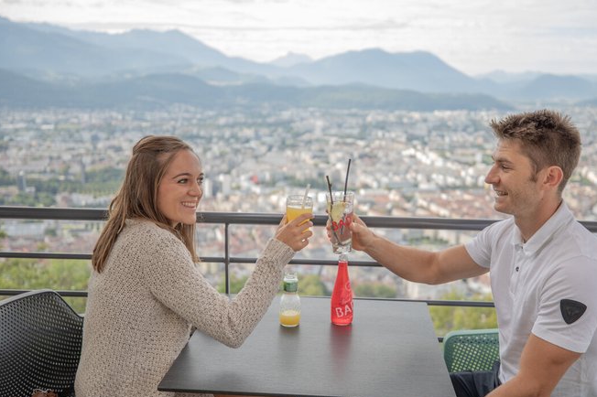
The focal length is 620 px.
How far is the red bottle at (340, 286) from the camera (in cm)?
202.0
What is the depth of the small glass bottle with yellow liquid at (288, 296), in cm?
202.3
